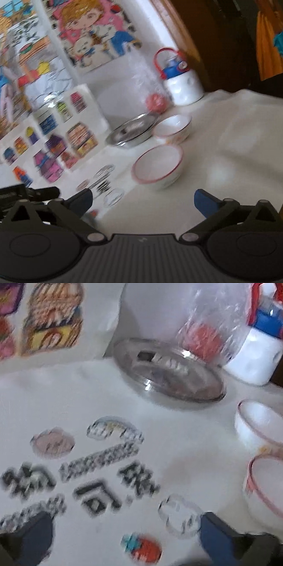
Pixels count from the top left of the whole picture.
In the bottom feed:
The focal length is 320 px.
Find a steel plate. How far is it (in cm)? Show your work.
Position in the image: (168, 376)
Edge pixels: (112, 352), (225, 388)
Apparent span = √((225 - 112)² + (388 - 352)²) = 119 px
Physical span ≈ 16.2 cm
Depth = focal length × physical span / apparent span = 320 × 16.2 / 119 = 43.6 cm
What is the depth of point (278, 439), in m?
0.378
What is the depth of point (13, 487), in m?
0.241
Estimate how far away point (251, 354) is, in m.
0.503
